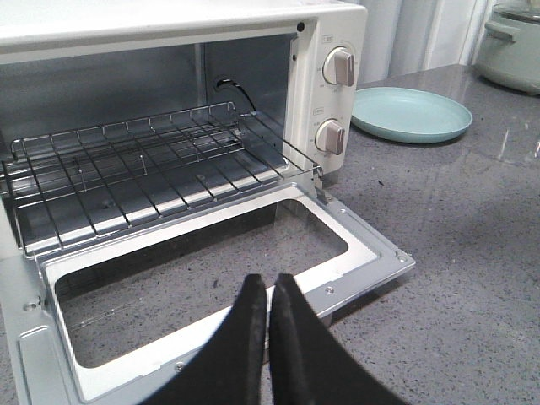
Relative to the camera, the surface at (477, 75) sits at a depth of 87.1 centimetres.
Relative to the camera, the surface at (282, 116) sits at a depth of 43.6 centimetres.
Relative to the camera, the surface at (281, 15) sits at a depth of 33.5 centimetres.
